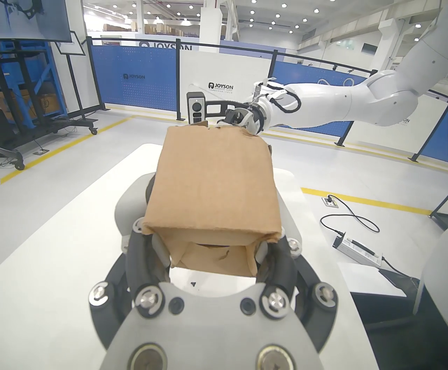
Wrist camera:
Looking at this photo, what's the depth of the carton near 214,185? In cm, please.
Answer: 10 centimetres
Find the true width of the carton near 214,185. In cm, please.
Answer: 7 centimetres
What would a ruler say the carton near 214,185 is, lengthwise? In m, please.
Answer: 0.10 metres
